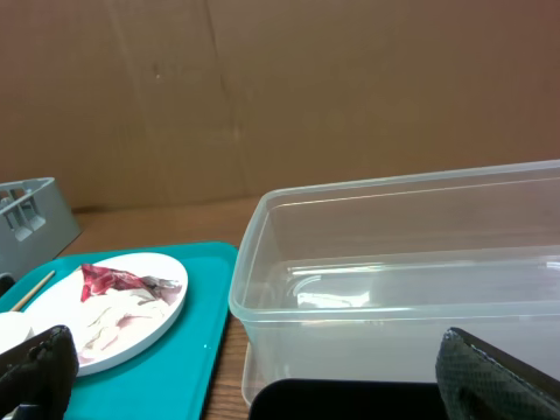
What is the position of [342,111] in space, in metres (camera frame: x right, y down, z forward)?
(0.091, -0.145, 0.565)

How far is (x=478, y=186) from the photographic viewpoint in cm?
36.4

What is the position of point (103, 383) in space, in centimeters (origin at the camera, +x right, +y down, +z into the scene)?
(-15.7, 15.4, 32.4)

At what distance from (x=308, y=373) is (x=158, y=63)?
1.621 ft

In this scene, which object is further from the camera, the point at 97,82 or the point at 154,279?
the point at 97,82

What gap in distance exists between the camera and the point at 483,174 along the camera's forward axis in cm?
36.1

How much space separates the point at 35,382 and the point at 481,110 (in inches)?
23.40

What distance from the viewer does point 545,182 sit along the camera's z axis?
0.36 m

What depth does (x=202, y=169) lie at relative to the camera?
63.9 centimetres

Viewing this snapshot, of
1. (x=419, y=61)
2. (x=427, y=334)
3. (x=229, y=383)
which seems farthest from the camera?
(x=419, y=61)

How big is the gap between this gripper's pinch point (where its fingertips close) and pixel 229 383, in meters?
0.24

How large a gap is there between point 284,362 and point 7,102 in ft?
2.21

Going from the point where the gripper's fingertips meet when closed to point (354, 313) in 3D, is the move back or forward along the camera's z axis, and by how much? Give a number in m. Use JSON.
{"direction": "forward", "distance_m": 0.127}

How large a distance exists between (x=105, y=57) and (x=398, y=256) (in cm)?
51.6

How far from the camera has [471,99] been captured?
0.53 meters

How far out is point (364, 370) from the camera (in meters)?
0.26

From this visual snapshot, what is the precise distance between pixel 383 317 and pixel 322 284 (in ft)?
0.61

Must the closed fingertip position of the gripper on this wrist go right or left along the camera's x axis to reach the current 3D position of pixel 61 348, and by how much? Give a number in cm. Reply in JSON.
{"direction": "left", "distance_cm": 4.5}

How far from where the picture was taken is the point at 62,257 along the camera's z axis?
20.27 inches

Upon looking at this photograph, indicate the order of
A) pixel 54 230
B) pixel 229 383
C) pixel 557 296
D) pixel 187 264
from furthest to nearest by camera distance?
pixel 54 230, pixel 187 264, pixel 557 296, pixel 229 383

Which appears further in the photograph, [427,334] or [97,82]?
[97,82]

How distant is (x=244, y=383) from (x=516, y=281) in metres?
0.27

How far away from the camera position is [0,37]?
0.58 meters

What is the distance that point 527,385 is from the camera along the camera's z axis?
6.8 centimetres

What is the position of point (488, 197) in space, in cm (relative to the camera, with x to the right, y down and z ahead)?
(19.6, -1.2, 36.9)

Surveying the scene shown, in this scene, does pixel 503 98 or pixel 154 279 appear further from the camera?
pixel 503 98

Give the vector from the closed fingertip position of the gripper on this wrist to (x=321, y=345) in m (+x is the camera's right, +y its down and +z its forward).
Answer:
(0.033, 0.052, 0.149)
